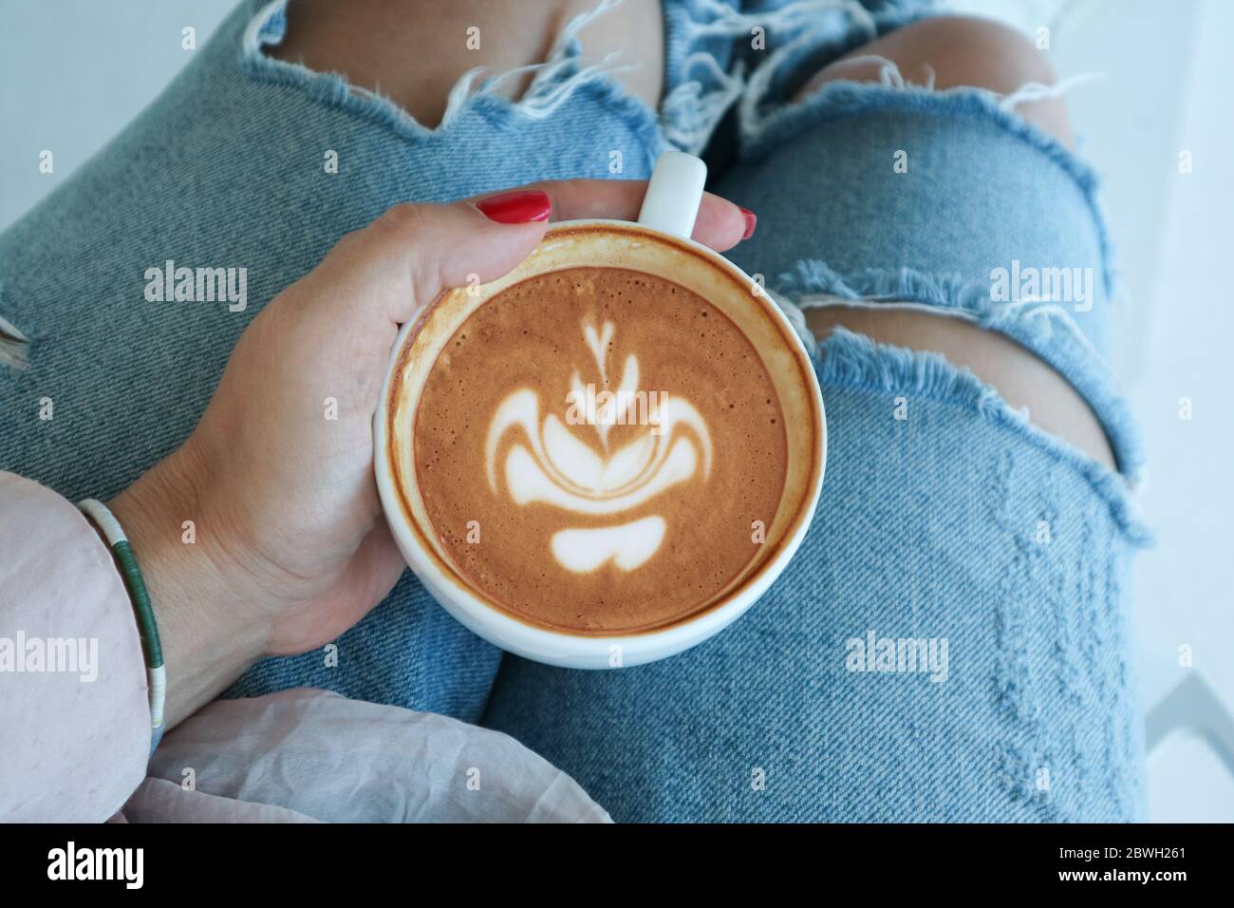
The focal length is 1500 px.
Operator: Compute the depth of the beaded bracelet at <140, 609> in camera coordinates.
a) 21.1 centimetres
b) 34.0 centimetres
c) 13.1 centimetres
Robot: b
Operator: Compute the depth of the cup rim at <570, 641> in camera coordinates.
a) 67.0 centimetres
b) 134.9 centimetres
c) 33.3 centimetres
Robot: c
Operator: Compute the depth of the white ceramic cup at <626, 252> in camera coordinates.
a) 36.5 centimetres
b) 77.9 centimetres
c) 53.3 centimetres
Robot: a
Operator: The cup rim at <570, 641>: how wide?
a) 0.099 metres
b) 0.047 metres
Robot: a
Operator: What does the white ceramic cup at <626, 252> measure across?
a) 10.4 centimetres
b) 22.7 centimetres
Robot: a
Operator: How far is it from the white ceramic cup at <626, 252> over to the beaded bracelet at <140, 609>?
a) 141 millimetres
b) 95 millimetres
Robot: a
